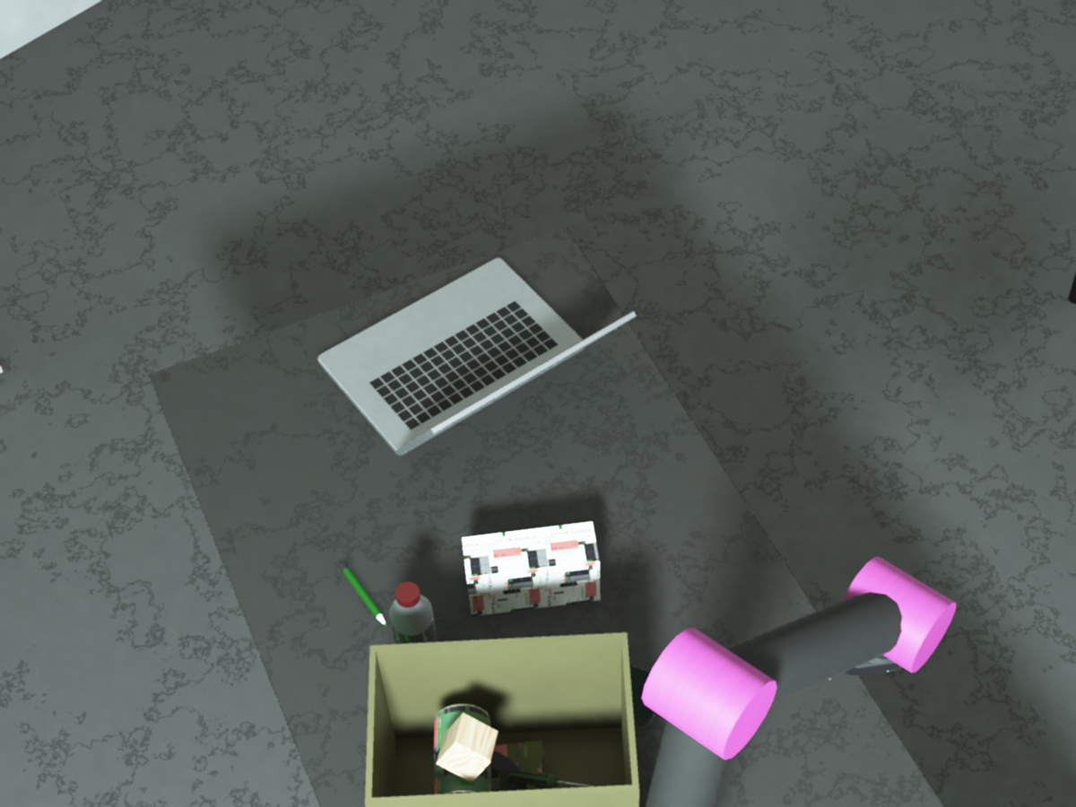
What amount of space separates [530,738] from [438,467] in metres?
0.450

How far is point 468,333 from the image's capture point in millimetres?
2572

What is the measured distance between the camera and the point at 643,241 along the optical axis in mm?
3731

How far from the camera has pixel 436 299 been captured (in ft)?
8.584

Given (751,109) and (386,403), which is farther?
(751,109)

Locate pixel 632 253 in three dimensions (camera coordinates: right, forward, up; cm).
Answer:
(20.5, 371.0, 32.5)

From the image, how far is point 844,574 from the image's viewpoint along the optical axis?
3.175 meters

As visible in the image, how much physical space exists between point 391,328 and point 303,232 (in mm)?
1271

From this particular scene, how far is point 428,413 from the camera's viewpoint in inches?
97.53

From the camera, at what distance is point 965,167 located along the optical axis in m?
3.835

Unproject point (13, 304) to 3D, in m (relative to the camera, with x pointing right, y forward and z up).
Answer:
(-1.131, 3.689, 0.213)

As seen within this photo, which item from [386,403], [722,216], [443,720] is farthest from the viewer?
[722,216]

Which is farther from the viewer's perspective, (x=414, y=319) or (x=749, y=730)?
(x=414, y=319)

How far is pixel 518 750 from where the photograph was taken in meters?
2.109

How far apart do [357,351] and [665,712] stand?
1.228 m

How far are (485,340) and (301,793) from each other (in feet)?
2.999

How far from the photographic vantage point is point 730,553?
2.319 metres
